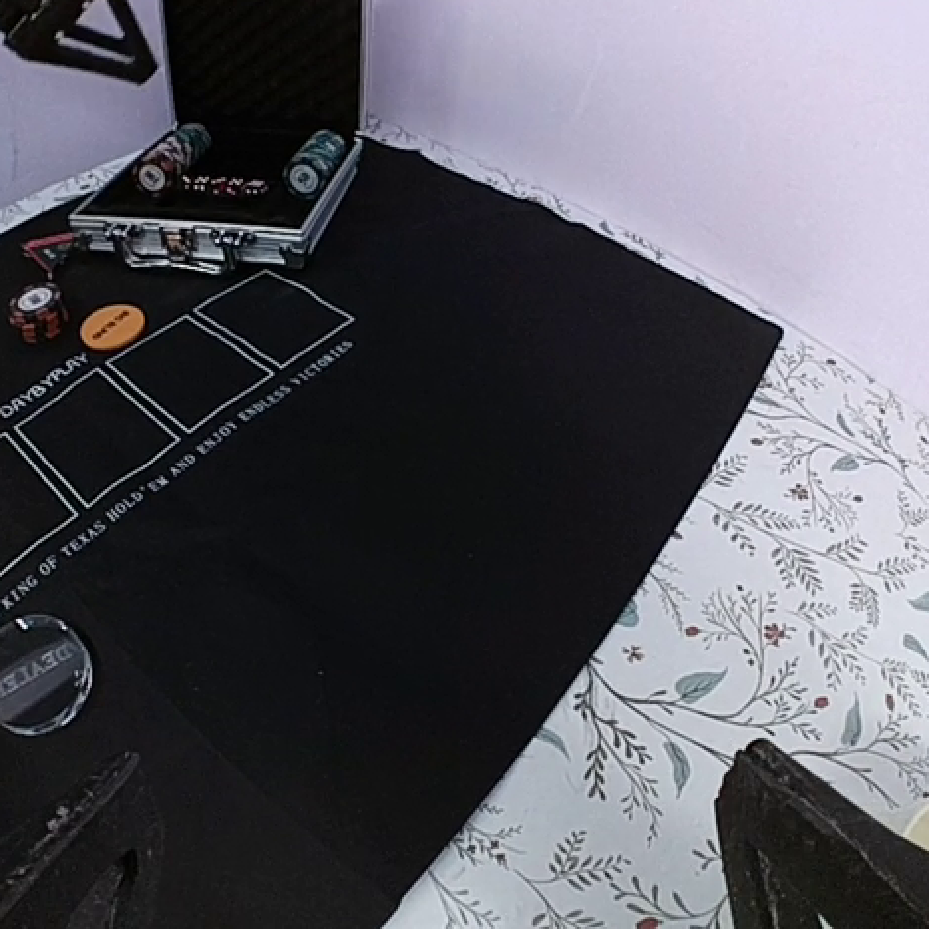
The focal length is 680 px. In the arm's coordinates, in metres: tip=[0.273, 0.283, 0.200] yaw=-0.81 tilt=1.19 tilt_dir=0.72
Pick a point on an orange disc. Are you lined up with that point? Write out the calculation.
Orange disc: pixel (112, 327)
Spot straight below the gripper: (402, 896)
Offset right in the picture ~ -0.211 m
Offset up in the picture ~ 0.341 m
Picture right, in the arm's axes = (cos(yaw), sin(yaw)) = (cos(-0.81), sin(-0.81)) = (0.689, -0.724)
Picture up, in the arm's axes = (-sin(yaw), cos(yaw)) = (0.724, 0.689)
Move = offset right * picture right + offset up * picture up = -0.211 * (0.689, -0.724) + 0.341 * (0.724, 0.689) = (0.102, 0.388) m
Target = tip + move = (0.273, 0.283) + (0.102, 0.388) = (0.375, 0.671) m
Length of the move = sqrt(0.102**2 + 0.388**2) = 0.401 m
Lined up (within 0.02 m)? 0.401 >= 0.02, so no
